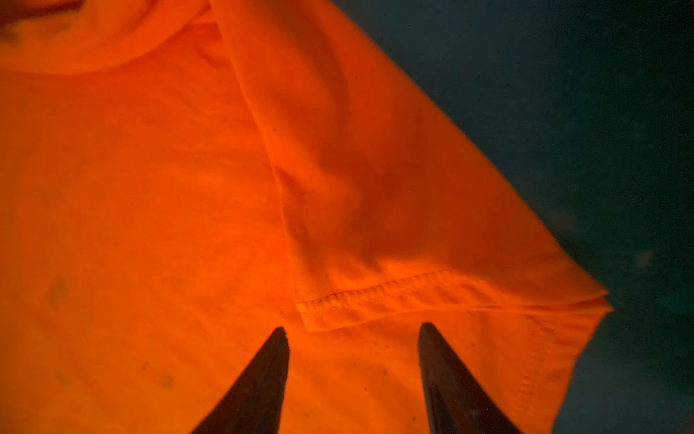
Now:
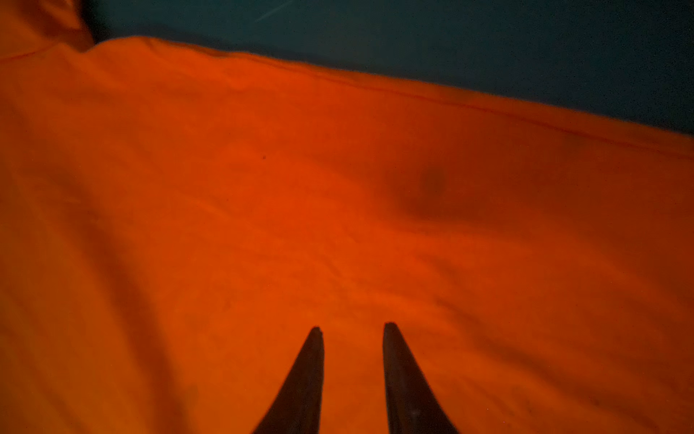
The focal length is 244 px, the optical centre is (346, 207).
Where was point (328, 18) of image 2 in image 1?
out of view
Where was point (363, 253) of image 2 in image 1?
[185, 133]
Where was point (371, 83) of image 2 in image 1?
out of view
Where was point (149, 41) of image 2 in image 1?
out of view
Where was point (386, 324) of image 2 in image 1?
on the gripper
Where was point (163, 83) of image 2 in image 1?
out of view
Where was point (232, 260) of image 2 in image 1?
[61, 187]
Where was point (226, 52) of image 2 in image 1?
out of view
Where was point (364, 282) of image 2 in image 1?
[197, 167]
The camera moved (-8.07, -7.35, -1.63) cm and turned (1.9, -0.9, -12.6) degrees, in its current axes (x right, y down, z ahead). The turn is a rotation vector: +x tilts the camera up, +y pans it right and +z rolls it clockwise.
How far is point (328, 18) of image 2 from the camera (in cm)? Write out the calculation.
Match in image 1: out of view, so can't triangulate
Estimated depth: about 13.1 cm
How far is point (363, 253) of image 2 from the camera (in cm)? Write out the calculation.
Match in image 1: (185, 133)
Lens distortion: small
Without the rotation = (185, 133) rotated by (-1.9, 0.9, 12.6) degrees = (211, 110)
Disparity in x = 211 - 363 = -152 px
Pixels from centre = 211 - 346 = -135 px
Depth = (focal length * move right - pixels from centre * move ahead) / disparity = (244 * (-8.07) - (-135) * (-1.63)) / (-152) = (-1969.08 - 220.05) / (-152) = -2189.13 / (-152) = 14.4 cm
